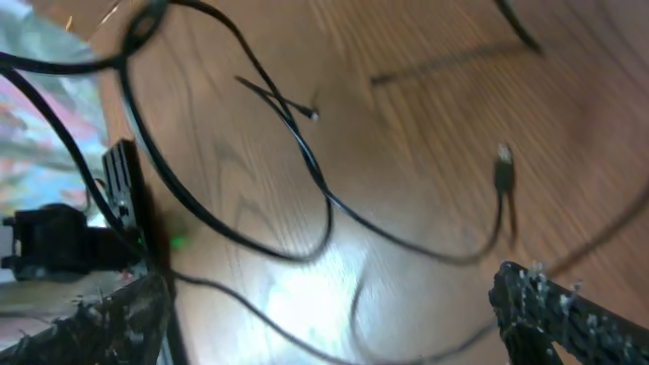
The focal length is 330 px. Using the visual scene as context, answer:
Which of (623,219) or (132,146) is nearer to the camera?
(623,219)

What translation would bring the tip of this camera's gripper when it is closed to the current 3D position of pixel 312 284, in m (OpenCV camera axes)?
(-0.010, 0.085, 0.286)

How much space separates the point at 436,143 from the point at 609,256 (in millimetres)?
174

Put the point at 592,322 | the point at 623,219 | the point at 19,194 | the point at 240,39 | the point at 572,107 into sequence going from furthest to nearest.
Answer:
the point at 19,194 > the point at 240,39 > the point at 572,107 > the point at 623,219 > the point at 592,322

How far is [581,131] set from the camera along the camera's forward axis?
11.56 inches

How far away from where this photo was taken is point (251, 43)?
1.663ft

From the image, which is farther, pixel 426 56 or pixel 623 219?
pixel 426 56

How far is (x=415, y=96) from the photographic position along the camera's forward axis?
0.371 m

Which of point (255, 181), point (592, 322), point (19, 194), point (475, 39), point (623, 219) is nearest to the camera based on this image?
point (592, 322)

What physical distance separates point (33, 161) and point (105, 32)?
557mm

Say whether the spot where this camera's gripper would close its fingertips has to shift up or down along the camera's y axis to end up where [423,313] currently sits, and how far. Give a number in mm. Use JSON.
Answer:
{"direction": "down", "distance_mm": 96}

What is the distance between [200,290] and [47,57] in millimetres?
721

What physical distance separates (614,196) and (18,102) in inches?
46.39

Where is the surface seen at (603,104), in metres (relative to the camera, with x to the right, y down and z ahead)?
(0.252, -0.068, 0.290)

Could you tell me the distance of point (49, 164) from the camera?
3.378 feet

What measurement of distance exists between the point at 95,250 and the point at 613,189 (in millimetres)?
588

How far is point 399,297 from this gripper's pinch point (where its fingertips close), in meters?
0.267

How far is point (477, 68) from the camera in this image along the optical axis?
0.346m

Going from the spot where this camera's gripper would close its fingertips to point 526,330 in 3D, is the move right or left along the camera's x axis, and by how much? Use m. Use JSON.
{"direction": "right", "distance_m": 0.052}

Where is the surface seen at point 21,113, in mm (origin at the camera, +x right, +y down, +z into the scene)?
(-785, -178, 854)

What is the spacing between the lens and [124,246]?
0.483 meters

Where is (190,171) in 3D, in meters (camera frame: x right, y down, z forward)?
(-0.204, -0.014, 0.511)

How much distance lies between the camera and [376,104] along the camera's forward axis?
15.34 inches

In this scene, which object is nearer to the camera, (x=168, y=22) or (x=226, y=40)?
(x=226, y=40)

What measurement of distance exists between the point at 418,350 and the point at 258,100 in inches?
14.64

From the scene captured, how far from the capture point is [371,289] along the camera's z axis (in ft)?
1.146

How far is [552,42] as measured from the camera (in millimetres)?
319
